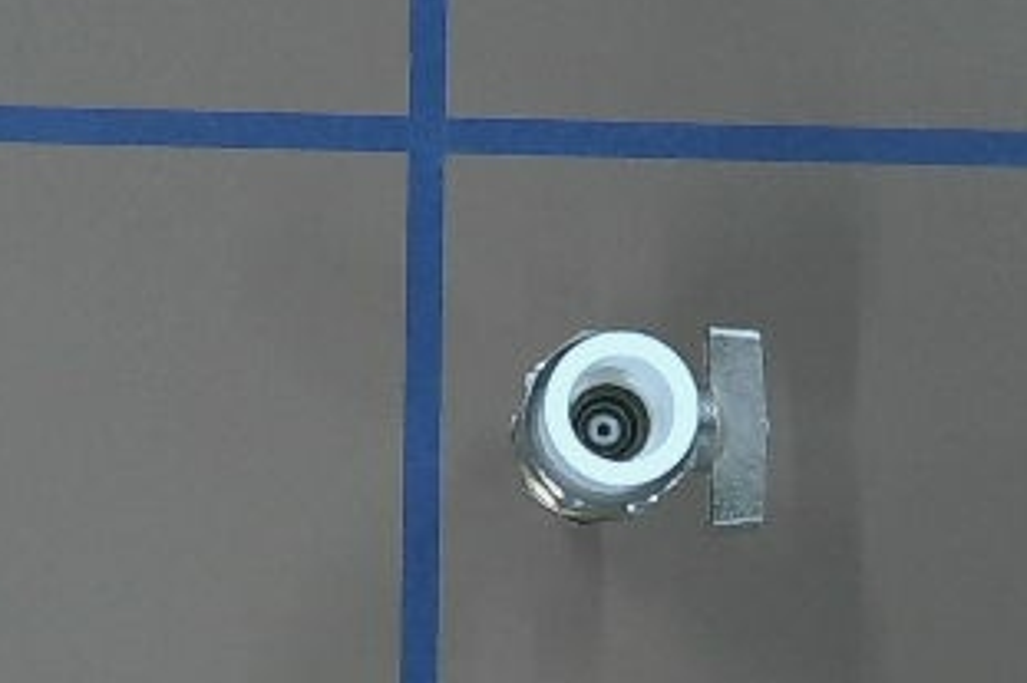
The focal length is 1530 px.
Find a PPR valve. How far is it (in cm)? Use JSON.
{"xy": [619, 423], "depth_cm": 34.5}
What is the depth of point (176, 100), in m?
0.419
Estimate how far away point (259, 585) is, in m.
0.417
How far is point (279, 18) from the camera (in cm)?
42.0
